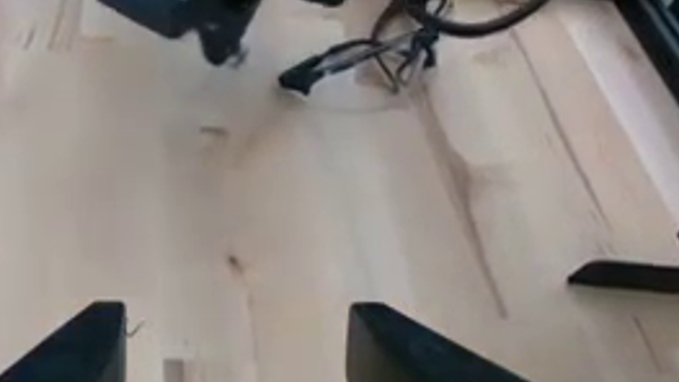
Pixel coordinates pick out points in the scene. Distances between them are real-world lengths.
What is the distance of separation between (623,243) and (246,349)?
0.24 meters

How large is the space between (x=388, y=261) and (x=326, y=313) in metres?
0.05

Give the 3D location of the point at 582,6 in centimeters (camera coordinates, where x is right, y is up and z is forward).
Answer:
(17.8, 14.0, 68.5)

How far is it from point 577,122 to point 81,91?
32.0 cm

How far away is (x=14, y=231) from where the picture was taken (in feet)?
1.32

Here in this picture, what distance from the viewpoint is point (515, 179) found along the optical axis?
0.53 m

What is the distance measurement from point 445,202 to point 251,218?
117mm

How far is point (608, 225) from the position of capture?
52.5cm

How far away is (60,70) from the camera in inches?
19.14

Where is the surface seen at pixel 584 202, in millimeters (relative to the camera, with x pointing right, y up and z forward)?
(139, -7, 534)

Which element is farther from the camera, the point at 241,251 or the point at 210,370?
the point at 241,251

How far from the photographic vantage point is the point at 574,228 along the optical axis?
51.6 cm

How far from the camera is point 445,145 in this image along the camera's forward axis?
53.4 centimetres

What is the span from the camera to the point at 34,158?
436mm

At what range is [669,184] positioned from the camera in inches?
22.31

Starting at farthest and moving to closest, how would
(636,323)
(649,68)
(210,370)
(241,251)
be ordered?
(649,68) → (636,323) → (241,251) → (210,370)

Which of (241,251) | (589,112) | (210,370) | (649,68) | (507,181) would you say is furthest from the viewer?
(649,68)

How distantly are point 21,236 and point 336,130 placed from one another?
0.667 feet

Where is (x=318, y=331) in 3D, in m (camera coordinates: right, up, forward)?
(-0.012, -0.069, 0.417)

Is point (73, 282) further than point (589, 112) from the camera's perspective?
No

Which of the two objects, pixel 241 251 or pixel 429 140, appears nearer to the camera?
pixel 241 251

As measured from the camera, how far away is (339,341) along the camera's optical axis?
1.364 feet

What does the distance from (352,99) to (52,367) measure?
470mm
